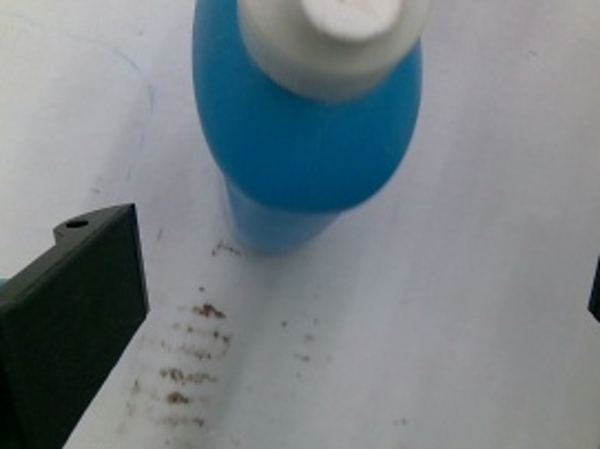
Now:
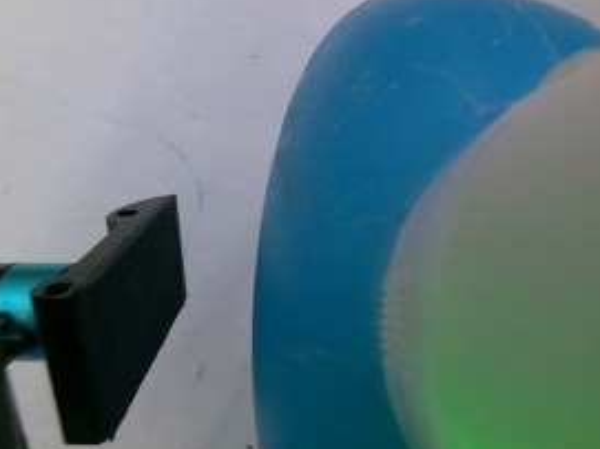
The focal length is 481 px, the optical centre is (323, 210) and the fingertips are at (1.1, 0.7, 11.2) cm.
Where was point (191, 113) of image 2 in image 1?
[139, 30]
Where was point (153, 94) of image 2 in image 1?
[105, 13]
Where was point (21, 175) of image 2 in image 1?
out of view
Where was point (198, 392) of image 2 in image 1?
[159, 250]
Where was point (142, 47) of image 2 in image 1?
out of view
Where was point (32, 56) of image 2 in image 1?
out of view
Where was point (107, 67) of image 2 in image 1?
out of view
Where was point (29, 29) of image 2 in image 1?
out of view
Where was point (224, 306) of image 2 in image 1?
[176, 182]
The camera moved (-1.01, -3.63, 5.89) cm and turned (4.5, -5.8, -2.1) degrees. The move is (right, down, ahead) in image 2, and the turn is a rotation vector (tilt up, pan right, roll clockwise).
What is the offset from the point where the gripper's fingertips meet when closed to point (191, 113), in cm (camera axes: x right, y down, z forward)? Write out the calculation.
In image 1: (139, 30)
Lens distortion: small
Without the rotation = (139, 30) rotated by (-4.5, 5.8, 2.1) degrees = (202, 71)
Parallax in y = 71 - 113 = -42 px
Pixels from centre = 71 - 210 = -139 px
Depth = (focal length * move down - pixels from centre * move ahead) / parallax = (481 * (-3.63) - (-139) * 5.89) / (-42) = (-1746.03 - (-818.71)) / (-42) = -927.32 / (-42) = 22.1 cm
Right of the camera = (x - centre x) * depth / focal length = (191 - 323) * 22.1 / 481 = -6.1 cm
Down from the camera = (y - centre y) * depth / focal length = (113 - 210) * 22.1 / 481 = -4.5 cm
Offset = (right, down, depth) - fingertips = (-6.1, -4.5, 22.1) - (1.1, 0.7, 11.2) = (-7.2, -5.2, 10.9) cm
Would the fingertips close on that exact spot? no
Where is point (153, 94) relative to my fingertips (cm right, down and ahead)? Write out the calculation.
In image 1: (105, 13)
Lens distortion: small
Without the rotation = (105, 13) rotated by (-4.5, 5.8, 2.1) degrees = (173, 56)
Parallax in y = 56 - 94 = -38 px
Pixels from centre = 56 - 210 = -154 px
Depth = (focal length * move down - pixels from centre * move ahead) / parallax = (481 * (-3.63) - (-154) * 5.89) / (-38) = (-1746.03 - (-907.06)) / (-38) = -838.97 / (-38) = 22.1 cm
Right of the camera = (x - centre x) * depth / focal length = (153 - 323) * 22.1 / 481 = -7.8 cm
Down from the camera = (y - centre y) * depth / focal length = (94 - 210) * 22.1 / 481 = -5.3 cm
Offset = (right, down, depth) - fingertips = (-7.8, -5.3, 22.1) - (1.1, 0.7, 11.2) = (-8.9, -6.0, 10.9) cm
Would the fingertips close on that exact spot? no
